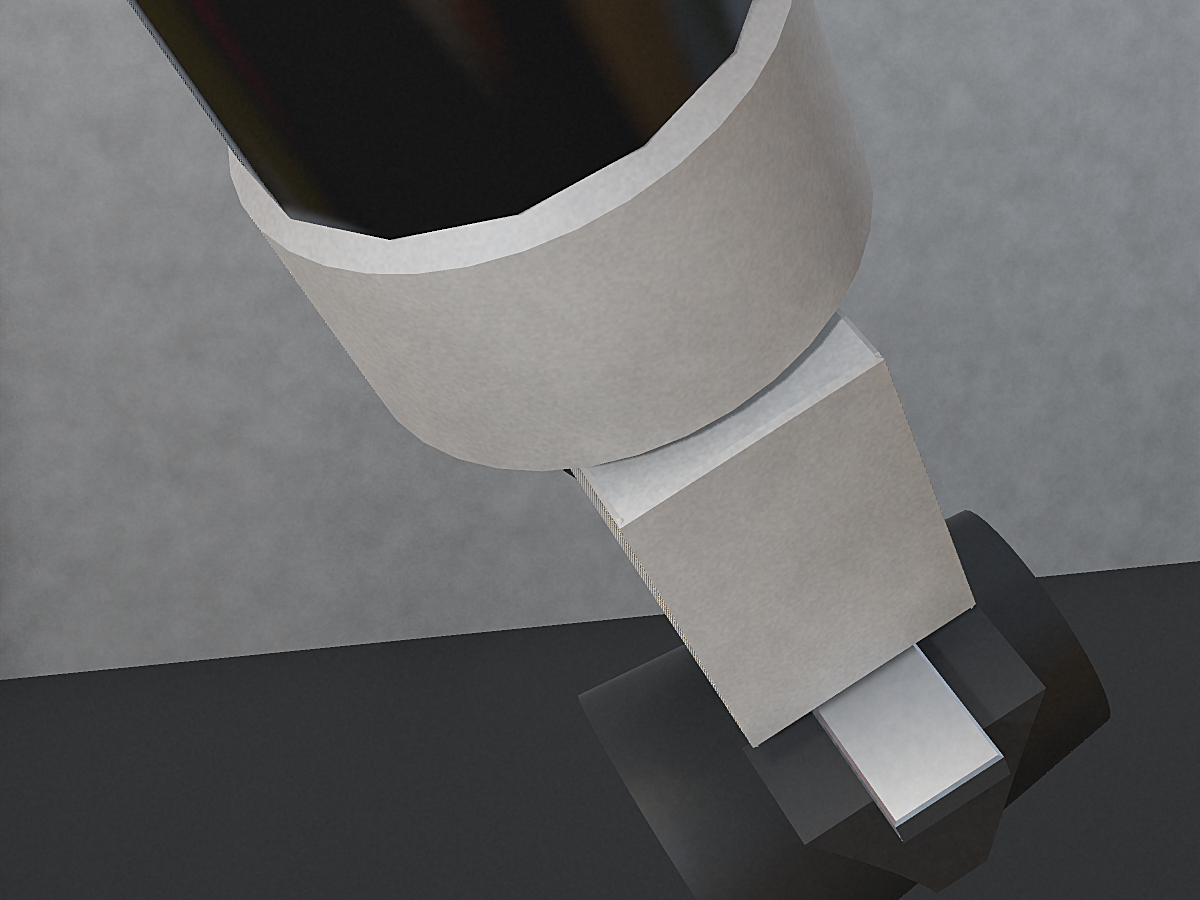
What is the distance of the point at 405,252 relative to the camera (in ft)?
0.649

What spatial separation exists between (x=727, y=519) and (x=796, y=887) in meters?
0.109

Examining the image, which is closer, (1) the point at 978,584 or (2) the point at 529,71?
(2) the point at 529,71

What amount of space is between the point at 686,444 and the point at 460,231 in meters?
0.044

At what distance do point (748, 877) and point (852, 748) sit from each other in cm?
6.2

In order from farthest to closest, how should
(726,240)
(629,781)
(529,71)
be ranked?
(629,781) → (726,240) → (529,71)

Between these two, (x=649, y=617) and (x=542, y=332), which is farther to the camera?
(x=649, y=617)

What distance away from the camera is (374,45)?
0.578ft

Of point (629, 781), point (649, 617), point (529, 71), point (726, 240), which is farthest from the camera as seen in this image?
point (649, 617)

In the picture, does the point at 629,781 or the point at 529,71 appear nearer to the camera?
the point at 529,71

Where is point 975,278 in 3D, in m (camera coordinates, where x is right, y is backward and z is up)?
(0.612, -3.019, 0.279)

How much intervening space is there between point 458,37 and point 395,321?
0.041 m

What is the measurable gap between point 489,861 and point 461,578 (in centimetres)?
66.8

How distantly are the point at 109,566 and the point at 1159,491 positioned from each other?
5.874ft

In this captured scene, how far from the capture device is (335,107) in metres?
0.183

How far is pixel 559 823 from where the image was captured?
8.092 ft

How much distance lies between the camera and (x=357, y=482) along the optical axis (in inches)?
112.36

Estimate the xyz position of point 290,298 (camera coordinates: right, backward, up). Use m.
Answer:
(-0.455, -2.726, 0.223)

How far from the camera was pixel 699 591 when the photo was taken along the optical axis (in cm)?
23.4

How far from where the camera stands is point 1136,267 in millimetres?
3093

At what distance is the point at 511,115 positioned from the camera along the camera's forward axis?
18.4cm

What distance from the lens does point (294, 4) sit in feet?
0.567

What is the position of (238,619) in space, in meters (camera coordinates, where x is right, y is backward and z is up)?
(-0.562, -2.879, -0.263)
